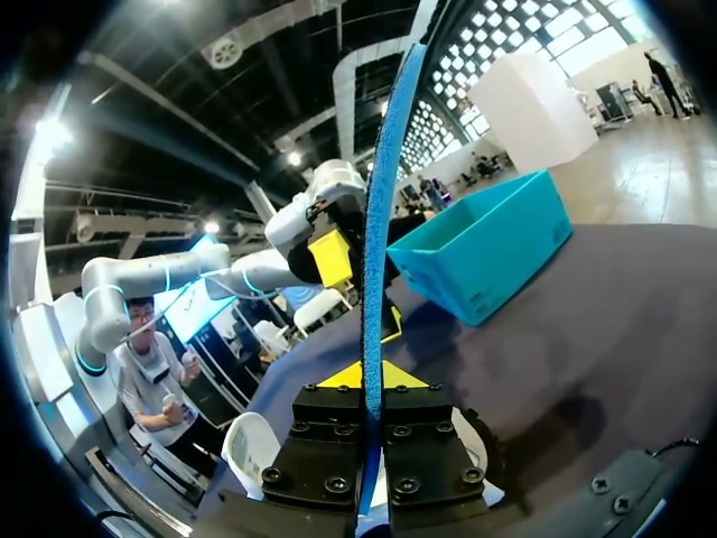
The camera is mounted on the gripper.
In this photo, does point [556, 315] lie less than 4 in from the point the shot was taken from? Nope
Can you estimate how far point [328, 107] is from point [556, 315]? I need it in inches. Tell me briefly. Around 274.9 in, point to point.
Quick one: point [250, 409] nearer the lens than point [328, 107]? Yep
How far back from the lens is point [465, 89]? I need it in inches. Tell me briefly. Roughly 189.4 in.
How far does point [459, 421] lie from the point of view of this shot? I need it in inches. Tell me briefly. Roughly 4.8 in.
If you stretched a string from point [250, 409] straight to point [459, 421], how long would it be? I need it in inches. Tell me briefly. Somewhere around 27.7 in.
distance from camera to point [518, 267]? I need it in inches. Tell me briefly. About 13.1 in.
